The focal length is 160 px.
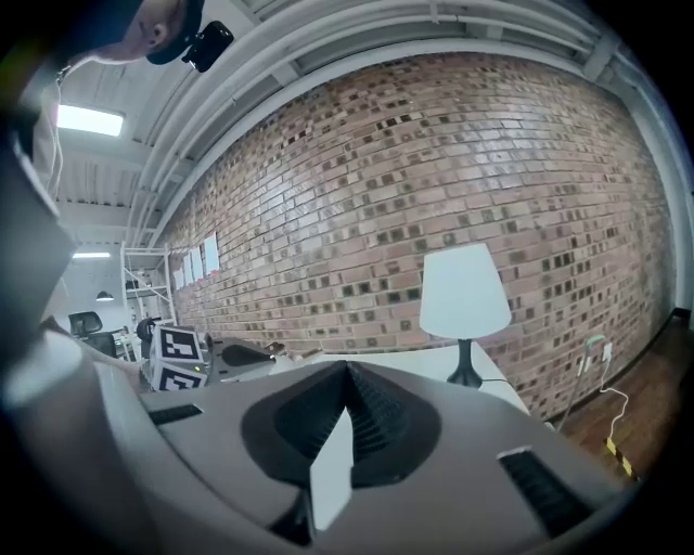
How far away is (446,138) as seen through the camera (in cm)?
50.3

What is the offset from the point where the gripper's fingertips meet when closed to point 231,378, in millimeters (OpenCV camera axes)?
(-162, 100, 78)

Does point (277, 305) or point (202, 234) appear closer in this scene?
point (277, 305)

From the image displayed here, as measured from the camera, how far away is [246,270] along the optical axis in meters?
0.879

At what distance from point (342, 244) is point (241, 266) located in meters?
0.664

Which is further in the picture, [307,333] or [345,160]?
[307,333]

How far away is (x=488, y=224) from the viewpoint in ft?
1.589

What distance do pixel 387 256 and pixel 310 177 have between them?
528 mm

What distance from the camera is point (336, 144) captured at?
2.173ft

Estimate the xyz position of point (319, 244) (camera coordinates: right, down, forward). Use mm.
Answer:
(-126, -132, 715)

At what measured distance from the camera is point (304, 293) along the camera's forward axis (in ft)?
2.468

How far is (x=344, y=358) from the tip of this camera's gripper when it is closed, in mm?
631

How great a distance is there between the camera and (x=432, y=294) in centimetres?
32.2

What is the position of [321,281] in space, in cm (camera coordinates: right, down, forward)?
(-11.6, 3.2, 72.0)

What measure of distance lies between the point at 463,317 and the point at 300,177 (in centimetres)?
85.9

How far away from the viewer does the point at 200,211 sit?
108.8 centimetres

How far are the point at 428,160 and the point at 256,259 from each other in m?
0.966

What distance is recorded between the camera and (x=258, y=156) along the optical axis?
2.719ft

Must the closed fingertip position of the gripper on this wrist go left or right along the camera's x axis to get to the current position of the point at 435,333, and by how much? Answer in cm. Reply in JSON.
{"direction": "right", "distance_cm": 18.2}

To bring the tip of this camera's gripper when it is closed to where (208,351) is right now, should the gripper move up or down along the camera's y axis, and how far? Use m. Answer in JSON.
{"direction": "down", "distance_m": 0.060}

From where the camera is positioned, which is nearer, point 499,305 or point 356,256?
point 499,305

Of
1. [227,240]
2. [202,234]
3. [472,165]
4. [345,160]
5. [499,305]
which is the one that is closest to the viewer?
[499,305]

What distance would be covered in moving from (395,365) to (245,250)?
3.175 ft

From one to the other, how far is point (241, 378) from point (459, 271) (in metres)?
0.416

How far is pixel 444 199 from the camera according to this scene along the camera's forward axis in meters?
0.536

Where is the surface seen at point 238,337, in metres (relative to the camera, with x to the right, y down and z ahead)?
(-0.746, 0.433, 0.952)

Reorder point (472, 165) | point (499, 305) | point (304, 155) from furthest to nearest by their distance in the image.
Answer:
point (304, 155) > point (472, 165) > point (499, 305)
